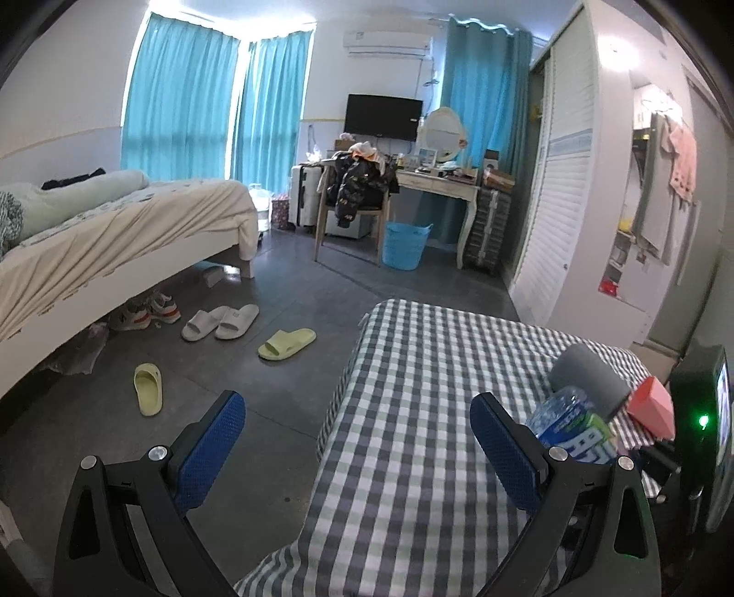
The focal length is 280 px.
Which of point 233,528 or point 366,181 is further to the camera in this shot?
point 366,181

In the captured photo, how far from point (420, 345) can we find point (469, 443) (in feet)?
0.485

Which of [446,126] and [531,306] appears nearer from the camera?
[531,306]

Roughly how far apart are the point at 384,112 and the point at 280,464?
2.802 metres

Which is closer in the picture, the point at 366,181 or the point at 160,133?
the point at 366,181

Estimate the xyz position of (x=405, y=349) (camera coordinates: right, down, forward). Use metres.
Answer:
(0.058, 0.041, 0.331)

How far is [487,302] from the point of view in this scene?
1756mm

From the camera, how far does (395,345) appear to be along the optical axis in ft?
1.105

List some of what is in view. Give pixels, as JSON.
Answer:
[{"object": "plastic bottle", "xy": [575, 429]}, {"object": "bed", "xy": [115, 243]}]

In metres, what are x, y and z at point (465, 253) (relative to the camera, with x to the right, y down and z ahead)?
(0.924, -0.521, 2.245)

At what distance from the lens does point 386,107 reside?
213.6 centimetres

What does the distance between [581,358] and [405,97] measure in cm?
279.5

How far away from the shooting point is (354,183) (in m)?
1.524

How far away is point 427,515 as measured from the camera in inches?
6.33

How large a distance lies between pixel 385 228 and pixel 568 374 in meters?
1.808

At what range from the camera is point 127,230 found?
744 mm

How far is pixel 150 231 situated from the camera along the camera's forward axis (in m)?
0.859

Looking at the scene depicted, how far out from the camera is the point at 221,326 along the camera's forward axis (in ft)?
3.732
